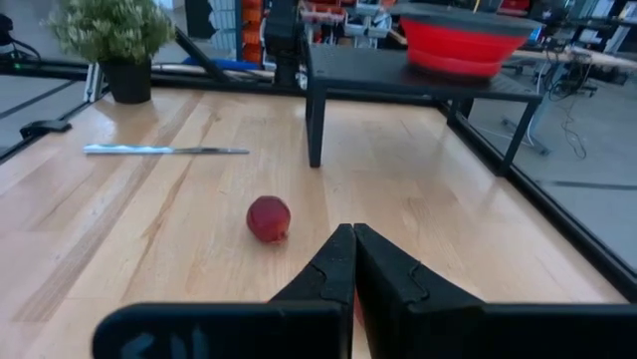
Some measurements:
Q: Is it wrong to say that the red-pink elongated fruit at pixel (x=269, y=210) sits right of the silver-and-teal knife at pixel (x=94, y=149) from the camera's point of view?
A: No
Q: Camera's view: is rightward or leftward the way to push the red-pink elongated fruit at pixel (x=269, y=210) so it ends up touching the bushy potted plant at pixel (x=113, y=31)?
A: Leftward
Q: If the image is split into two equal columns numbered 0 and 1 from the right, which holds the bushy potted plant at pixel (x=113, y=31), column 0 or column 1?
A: Column 1
